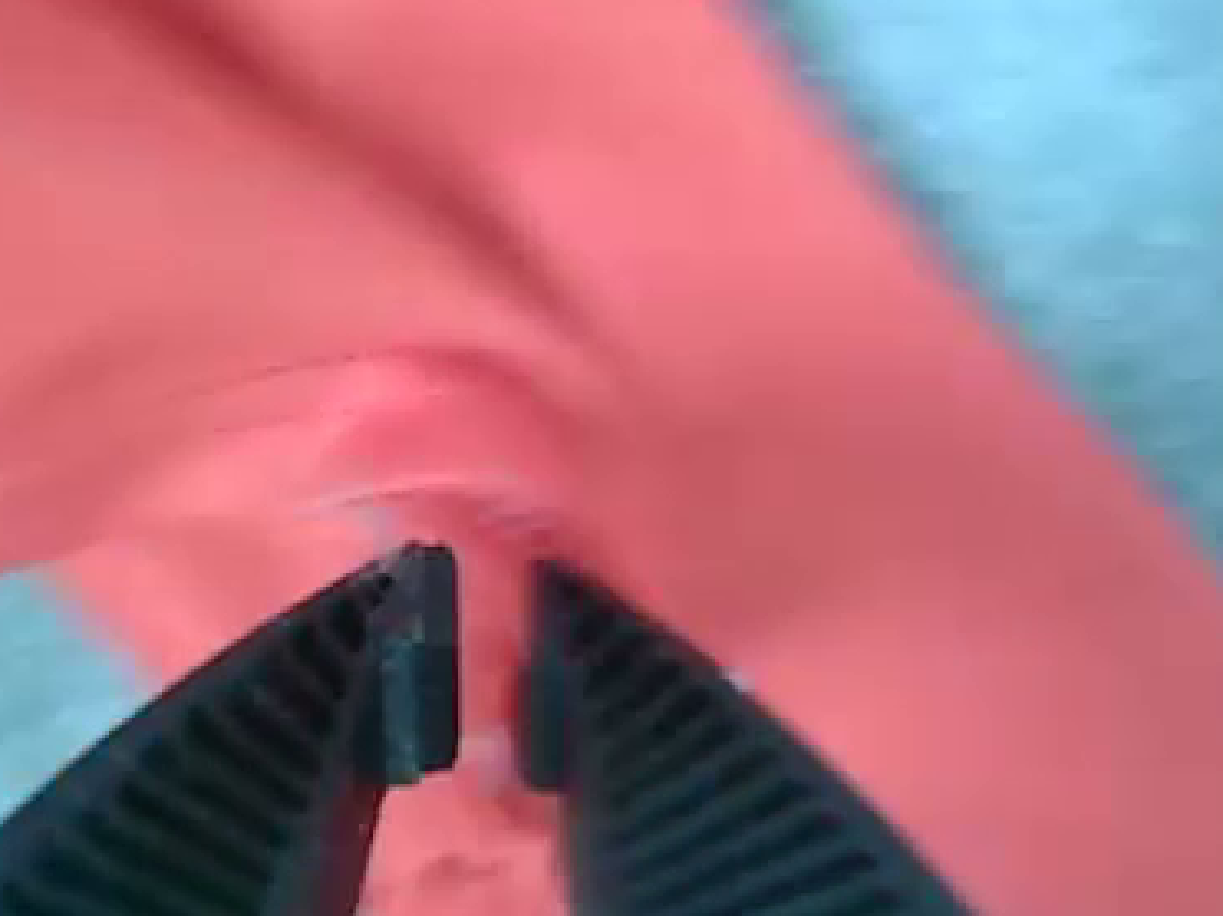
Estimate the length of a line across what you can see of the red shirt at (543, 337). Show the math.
Physical size ≈ 10.4 cm
Endpoints: (153, 666), (816, 109)
Apparent size = √((816 - 153)² + (666 - 109)²) = 866 px
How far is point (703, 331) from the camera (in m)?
0.168
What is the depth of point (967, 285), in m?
0.173
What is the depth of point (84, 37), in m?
0.151
